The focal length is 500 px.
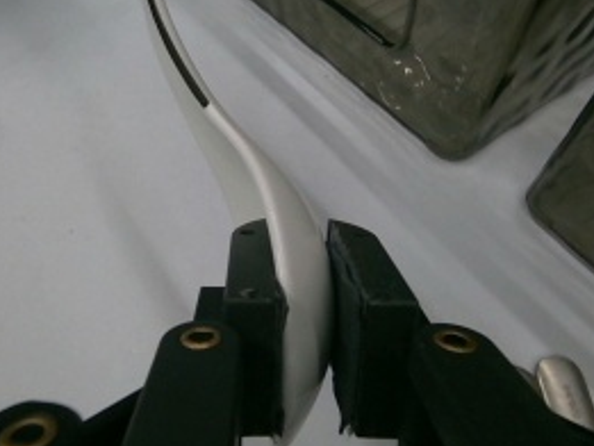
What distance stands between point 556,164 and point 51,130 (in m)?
0.194

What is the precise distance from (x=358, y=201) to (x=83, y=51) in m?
0.157

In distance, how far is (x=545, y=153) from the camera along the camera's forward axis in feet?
0.632

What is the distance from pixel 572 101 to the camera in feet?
0.674

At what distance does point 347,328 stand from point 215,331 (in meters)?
0.022

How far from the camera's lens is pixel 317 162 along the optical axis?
0.194 meters

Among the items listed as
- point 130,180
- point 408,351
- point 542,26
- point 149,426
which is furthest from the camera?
point 130,180

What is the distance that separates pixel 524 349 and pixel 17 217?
7.29 inches

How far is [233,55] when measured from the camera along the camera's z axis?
227 mm

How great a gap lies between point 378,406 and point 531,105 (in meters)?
0.157

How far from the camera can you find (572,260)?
0.171 m

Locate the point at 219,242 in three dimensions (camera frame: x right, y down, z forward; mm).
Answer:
(-28, 7, 177)

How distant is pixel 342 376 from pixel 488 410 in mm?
29

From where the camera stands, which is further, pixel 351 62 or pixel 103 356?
pixel 351 62

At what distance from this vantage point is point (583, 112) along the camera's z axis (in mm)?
143

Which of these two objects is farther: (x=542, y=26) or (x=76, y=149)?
(x=76, y=149)

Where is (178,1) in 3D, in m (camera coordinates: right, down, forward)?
(-0.062, -0.115, 0.251)

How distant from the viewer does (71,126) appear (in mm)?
209

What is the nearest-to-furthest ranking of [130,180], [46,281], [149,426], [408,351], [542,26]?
[149,426]
[408,351]
[542,26]
[46,281]
[130,180]

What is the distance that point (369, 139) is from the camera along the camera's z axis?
0.651ft

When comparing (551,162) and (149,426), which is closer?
(149,426)

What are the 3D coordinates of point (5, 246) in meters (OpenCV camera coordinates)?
(-0.111, 0.009, 0.178)

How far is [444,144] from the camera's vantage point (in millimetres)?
187
